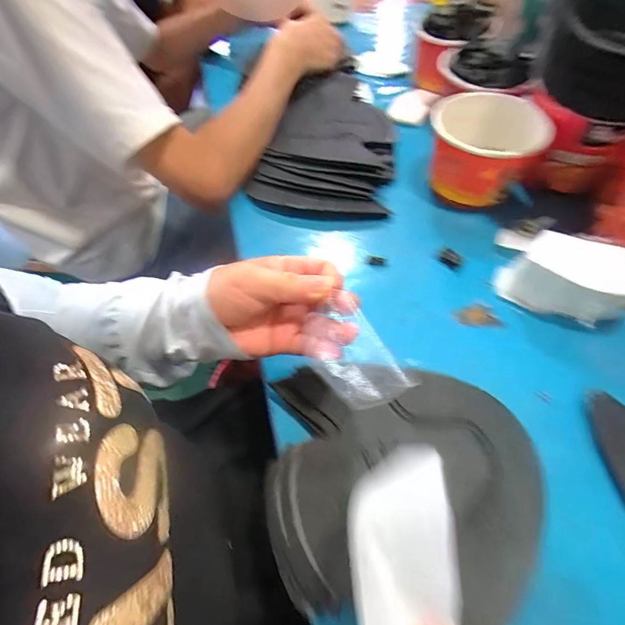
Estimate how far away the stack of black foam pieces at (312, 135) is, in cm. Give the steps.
Edge pixels: (337, 69), (337, 219)
Physical size ≈ 20.3 cm
Size in the image = 219 − 69 = 150 px
Focal length ≈ 350 px
Depth = focal length × physical size / size in the image = 350 × 20.3 / 150 = 47.4 cm
